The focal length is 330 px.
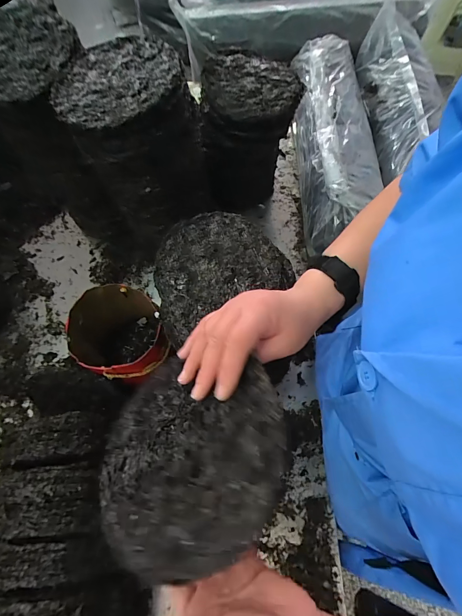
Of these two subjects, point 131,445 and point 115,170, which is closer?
point 131,445

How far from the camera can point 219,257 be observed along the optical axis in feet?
1.688

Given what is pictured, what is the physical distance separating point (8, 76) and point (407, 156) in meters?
0.865

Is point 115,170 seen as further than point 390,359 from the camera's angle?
Yes

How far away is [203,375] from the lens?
302mm

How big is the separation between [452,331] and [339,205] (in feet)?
1.972

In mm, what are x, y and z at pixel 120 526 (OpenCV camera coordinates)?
(-96, 189, 282)

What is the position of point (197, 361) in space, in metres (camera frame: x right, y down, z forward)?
(-0.034, 0.053, 0.323)

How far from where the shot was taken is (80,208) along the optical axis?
762 millimetres

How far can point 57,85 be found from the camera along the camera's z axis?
0.489 metres

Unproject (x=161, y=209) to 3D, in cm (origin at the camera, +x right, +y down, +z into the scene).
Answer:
(-13.3, -18.8, 61.9)

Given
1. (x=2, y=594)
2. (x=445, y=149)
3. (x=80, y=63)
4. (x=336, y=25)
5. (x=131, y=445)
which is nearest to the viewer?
(x=445, y=149)

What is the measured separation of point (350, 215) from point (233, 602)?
690 mm

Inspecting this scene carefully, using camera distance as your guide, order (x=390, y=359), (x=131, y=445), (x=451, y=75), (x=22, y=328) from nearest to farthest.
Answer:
1. (x=390, y=359)
2. (x=131, y=445)
3. (x=22, y=328)
4. (x=451, y=75)

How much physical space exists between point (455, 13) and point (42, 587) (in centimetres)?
283.9

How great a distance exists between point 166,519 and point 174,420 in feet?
0.267

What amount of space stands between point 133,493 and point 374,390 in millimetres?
228

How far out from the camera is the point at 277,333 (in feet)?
1.019

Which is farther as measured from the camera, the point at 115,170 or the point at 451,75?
the point at 451,75

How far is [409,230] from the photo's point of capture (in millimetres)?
233

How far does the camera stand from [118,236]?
80.9 cm

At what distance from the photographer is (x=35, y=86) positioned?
0.503 meters

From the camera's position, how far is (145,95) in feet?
1.499
